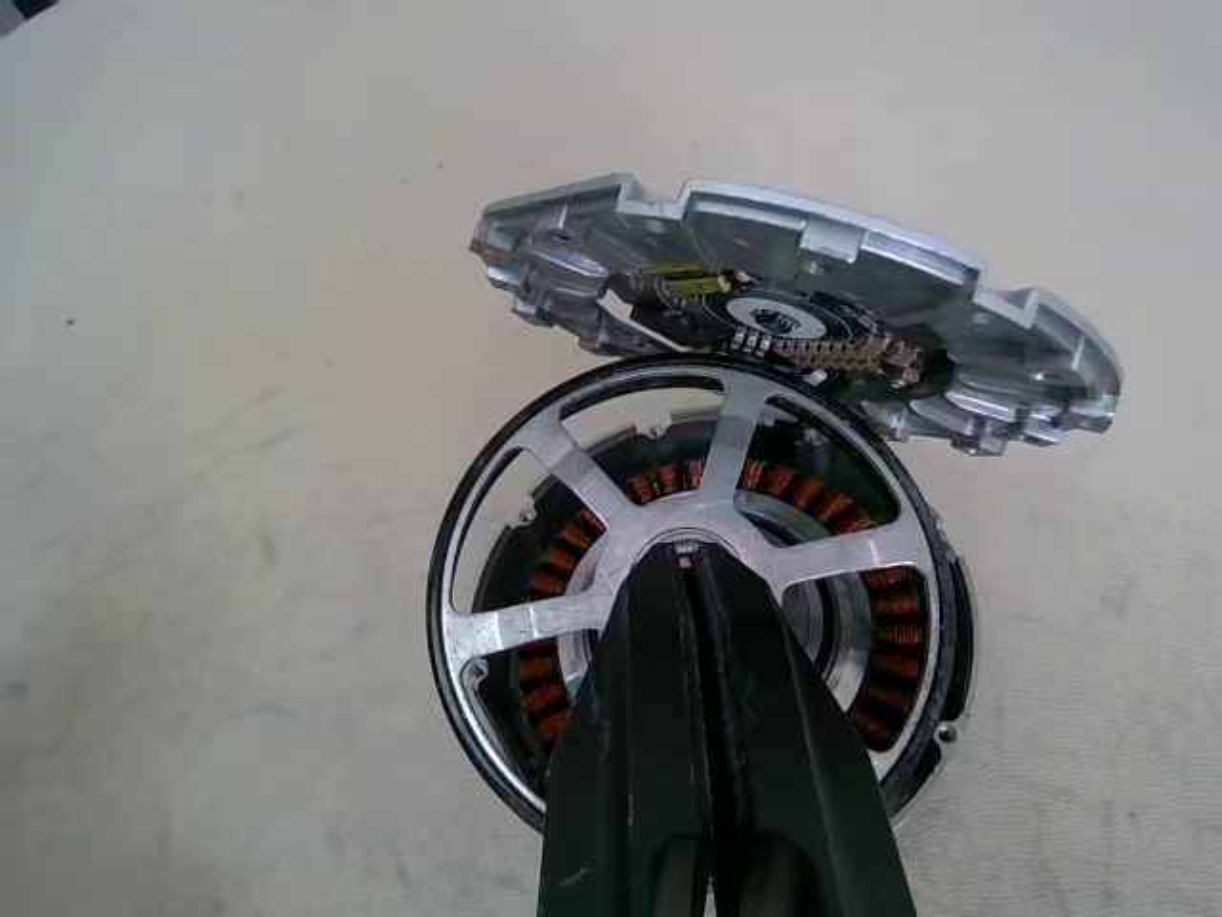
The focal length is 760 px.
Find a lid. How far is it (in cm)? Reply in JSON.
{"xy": [842, 297], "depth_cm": 8.6}
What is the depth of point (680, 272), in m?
0.102
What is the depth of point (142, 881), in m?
0.157
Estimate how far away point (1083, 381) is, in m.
0.086
